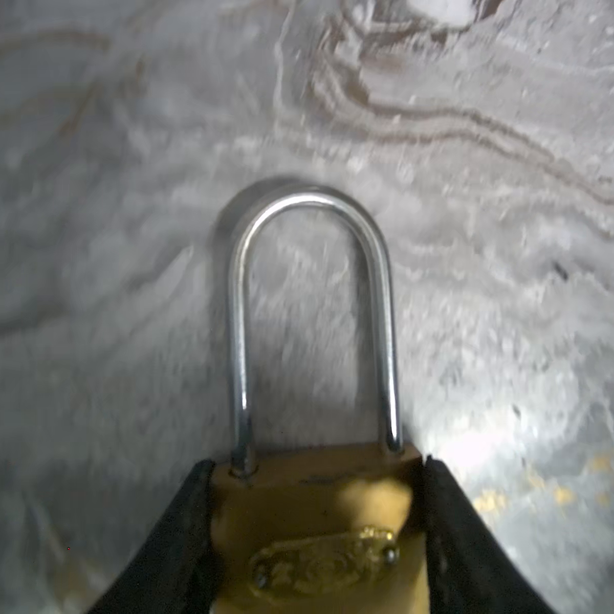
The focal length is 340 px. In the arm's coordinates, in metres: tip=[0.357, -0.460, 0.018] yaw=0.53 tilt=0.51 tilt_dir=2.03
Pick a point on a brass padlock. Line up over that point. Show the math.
Brass padlock: pixel (316, 525)
Going straight down, the gripper lands at: (320, 485)
Offset right in the image ≈ -0.001 m
Offset up in the image ≈ -0.004 m
Image right, in the arm's axes = (cos(yaw), sin(yaw)) = (cos(0.53), sin(0.53)) = (0.863, 0.506)
Image up, in the arm's axes = (-sin(yaw), cos(yaw)) = (-0.506, 0.863)
Move = offset right * image right + offset up * image up = -0.001 * (0.863, 0.506) + (-0.004) * (-0.506, 0.863) = (0.001, -0.004) m
Target = tip + move = (0.357, -0.460) + (0.001, -0.004) = (0.358, -0.464) m
Length of the move = sqrt(0.001^2 + (-0.004)^2) = 0.004 m
Lined up already (within 0.02 m)? 0.004 < 0.02, so yes
